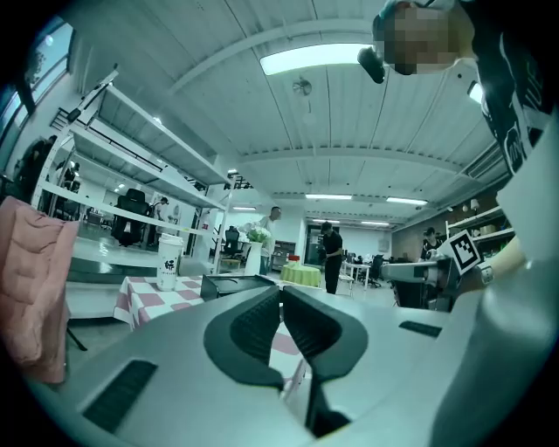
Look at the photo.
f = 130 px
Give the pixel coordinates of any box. (237,285)
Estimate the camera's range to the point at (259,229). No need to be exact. 0.8 m
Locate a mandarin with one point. I'd need a view that shows the mandarin, and this one doesn't.
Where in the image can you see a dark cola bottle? There isn't a dark cola bottle in this view.
